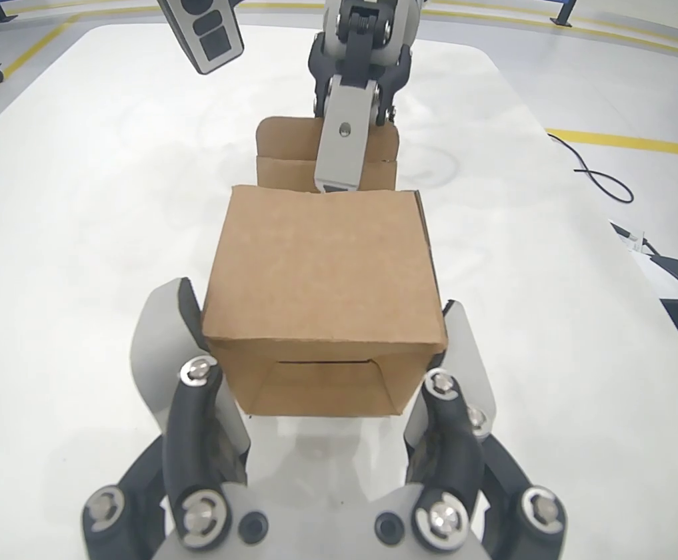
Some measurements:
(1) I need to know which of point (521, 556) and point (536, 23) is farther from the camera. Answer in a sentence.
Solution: Between point (536, 23) and point (521, 556), the one that lies farther from the camera is point (536, 23).
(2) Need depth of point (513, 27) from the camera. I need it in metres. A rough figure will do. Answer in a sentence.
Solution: From the look of it, point (513, 27) is 2.4 meters from the camera.
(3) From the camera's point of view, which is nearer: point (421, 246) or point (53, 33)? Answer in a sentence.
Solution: Of point (421, 246) and point (53, 33), the shallower in depth is point (421, 246).
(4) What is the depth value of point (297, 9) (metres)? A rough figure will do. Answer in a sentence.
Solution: Measured from the camera, point (297, 9) is 2.3 meters away.
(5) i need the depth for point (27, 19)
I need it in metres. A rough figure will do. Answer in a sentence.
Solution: Point (27, 19) lies at roughly 2.3 meters from the camera.
